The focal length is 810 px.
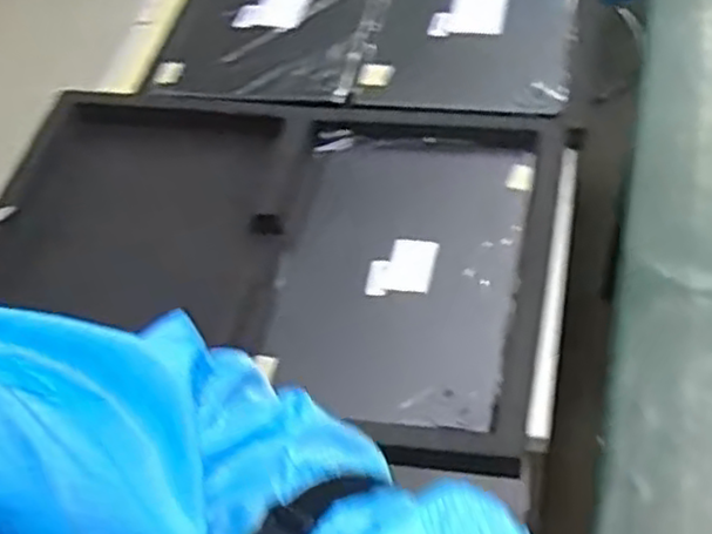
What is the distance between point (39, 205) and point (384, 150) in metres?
0.264

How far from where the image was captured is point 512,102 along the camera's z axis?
2.115 feet

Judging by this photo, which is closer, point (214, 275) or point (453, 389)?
point (453, 389)

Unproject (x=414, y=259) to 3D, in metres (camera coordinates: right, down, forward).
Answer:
(0.045, -0.005, 0.594)

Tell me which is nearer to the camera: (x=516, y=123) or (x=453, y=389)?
(x=453, y=389)

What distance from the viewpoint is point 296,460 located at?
1.122 feet

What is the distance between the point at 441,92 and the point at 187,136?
211mm

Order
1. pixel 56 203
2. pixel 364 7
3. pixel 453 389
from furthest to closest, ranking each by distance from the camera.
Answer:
pixel 364 7, pixel 56 203, pixel 453 389

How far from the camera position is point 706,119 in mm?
483

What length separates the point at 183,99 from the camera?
2.324ft

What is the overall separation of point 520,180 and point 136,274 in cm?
29.1

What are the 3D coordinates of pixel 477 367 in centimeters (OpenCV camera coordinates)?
(8.3, 6.8, 53.5)

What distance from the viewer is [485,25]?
71.5 cm

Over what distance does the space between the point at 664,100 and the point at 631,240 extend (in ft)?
0.362

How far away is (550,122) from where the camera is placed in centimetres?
63.5

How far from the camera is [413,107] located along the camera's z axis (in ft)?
2.186

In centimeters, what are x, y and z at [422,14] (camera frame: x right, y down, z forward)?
(6.1, -21.6, 71.6)

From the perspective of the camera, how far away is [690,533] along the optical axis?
33.8cm

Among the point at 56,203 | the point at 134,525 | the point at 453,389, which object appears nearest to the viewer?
the point at 134,525

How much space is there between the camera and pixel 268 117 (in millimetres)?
685

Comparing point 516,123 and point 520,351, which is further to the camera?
point 516,123

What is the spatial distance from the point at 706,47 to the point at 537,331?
0.728 feet

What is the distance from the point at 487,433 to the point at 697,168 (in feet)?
0.670
